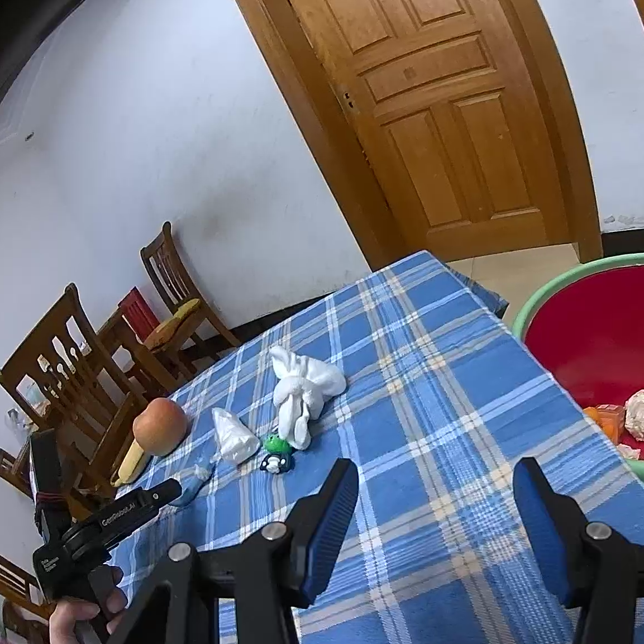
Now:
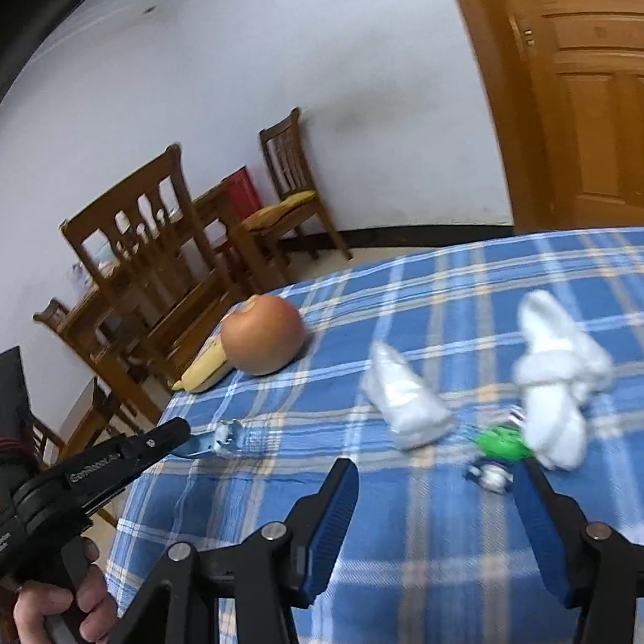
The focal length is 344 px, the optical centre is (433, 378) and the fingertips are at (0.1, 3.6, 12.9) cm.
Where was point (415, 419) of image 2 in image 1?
[232, 445]
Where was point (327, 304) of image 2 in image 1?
[200, 395]
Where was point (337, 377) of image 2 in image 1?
[207, 440]
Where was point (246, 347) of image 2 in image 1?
[150, 436]
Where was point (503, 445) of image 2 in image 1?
[272, 443]
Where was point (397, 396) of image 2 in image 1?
[224, 435]
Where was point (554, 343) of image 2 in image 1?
[287, 374]
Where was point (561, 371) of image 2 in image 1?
[287, 389]
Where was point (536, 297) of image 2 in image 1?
[273, 352]
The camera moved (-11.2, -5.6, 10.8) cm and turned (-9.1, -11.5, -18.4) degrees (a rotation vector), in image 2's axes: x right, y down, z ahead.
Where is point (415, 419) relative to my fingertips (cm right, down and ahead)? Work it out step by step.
Match in image 1: (232, 445)
Lens distortion: too large to triangulate
Depth: about 18.0 cm
Right of the camera = (x - centre x) * depth / focal length = (415 - 433) * 18.0 / 344 = -0.9 cm
Down from the camera = (y - centre y) * depth / focal length = (419 - 378) * 18.0 / 344 = 2.1 cm
From the fingertips = (right, down, depth) - fingertips = (-0.9, 2.1, 18.0) - (0.1, 3.6, 12.9) = (-1.0, -1.5, 5.1) cm
Between the fingers? no
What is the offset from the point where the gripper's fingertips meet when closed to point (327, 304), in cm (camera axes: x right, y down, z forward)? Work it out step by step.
Match in image 1: (200, 395)
Lens distortion: too large to triangulate
Depth: about 34.0 cm
Right of the camera: about -11.0 cm
Down from the camera: about -7.7 cm
From the fingertips = (right, down, depth) - fingertips = (-11.0, -7.7, 34.0) - (0.1, 3.6, 12.9) = (-11.1, -11.3, 21.1) cm
Between the fingers? no
